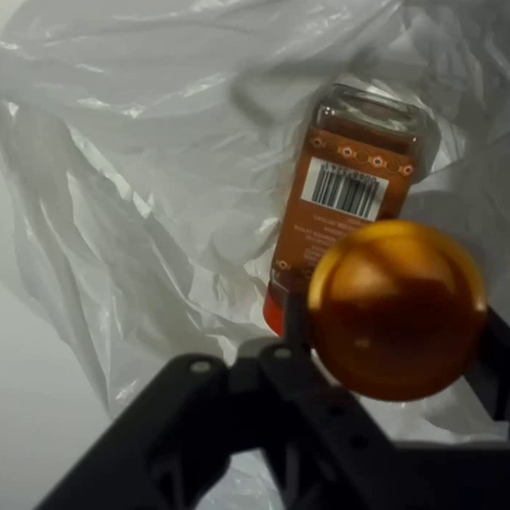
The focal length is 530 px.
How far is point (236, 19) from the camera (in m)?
0.190
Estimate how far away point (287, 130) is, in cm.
20.1
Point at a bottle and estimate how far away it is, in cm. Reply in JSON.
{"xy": [363, 139], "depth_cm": 19.0}
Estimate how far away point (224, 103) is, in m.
0.200
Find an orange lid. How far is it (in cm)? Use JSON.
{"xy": [396, 294], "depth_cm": 14.9}
